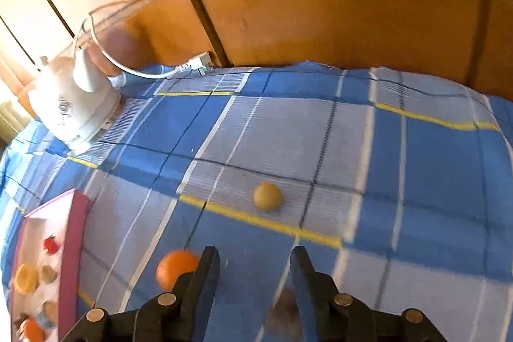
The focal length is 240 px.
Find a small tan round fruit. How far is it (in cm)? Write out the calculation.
Position in the image: (267, 195)
Edges: (253, 196), (281, 196)
Size in the image = 281 - 253 = 28 px
True size ≈ 2.4 cm
Depth = focal length × true size / size in the image = 240 × 2.4 / 28 = 20.6 cm
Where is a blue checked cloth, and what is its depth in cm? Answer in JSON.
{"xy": [423, 190], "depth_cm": 17.3}
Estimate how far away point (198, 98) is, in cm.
32.3
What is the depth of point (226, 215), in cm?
21.8
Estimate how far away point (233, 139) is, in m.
0.262
